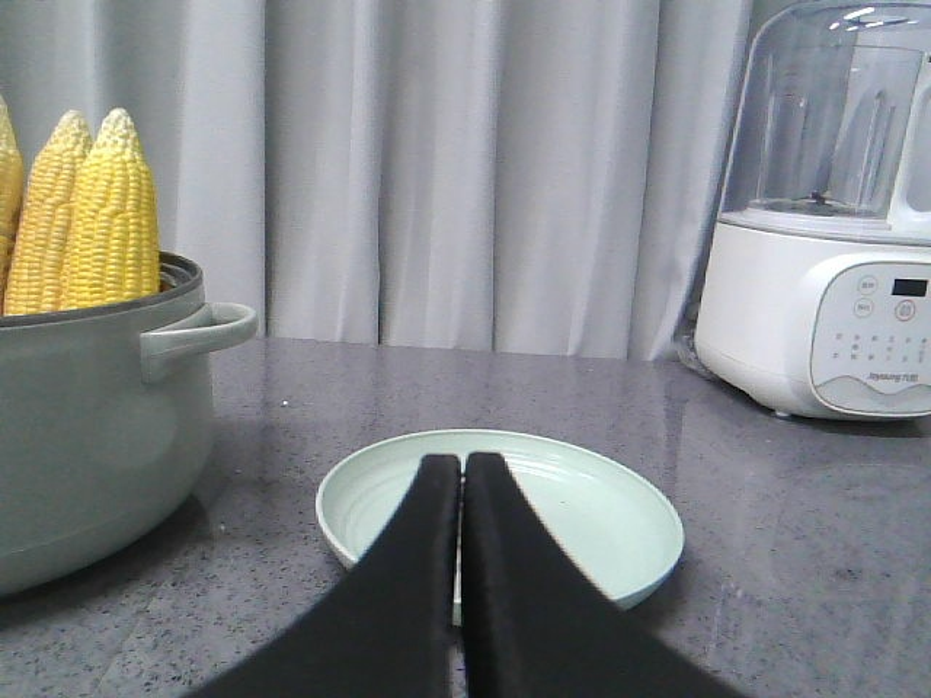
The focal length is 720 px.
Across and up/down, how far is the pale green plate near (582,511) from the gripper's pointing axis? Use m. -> 0.073 m right; 0.186 m down
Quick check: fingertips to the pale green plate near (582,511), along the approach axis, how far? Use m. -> 0.259 m
